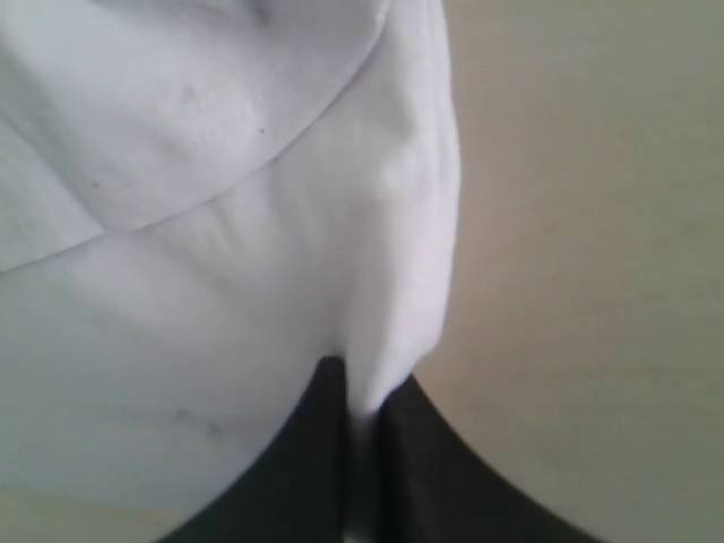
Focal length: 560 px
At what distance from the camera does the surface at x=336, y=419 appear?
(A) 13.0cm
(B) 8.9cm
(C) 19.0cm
B
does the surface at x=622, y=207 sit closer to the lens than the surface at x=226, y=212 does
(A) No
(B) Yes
B
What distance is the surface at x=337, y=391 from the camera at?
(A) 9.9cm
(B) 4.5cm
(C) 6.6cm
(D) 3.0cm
A
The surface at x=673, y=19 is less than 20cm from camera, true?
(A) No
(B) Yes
B
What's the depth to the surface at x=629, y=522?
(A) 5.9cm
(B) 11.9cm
B
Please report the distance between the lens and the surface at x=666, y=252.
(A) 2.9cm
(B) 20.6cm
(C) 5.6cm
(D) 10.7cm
D
